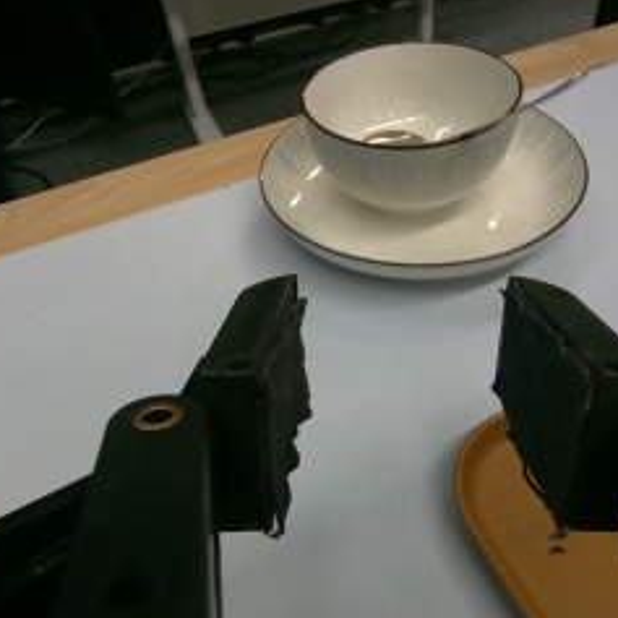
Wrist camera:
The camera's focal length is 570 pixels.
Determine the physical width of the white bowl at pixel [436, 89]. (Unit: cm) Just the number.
10.0
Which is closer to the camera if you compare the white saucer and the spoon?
white saucer
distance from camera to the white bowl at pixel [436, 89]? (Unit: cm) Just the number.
33.6
